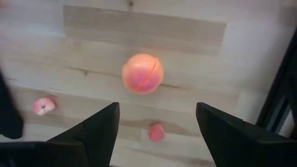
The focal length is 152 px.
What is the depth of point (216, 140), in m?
0.08
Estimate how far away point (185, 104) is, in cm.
23.2
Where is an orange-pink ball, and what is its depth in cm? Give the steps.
Position in the image: (142, 73)
Opposite edges: (121, 73), (163, 73)
Size in pixels = 163 − 121 = 42 px
True size ≈ 5.2 cm
Distance from the camera = focal length × true size / size in pixels = 152 × 5.2 / 42 = 18.8 cm
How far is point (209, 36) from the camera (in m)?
0.20
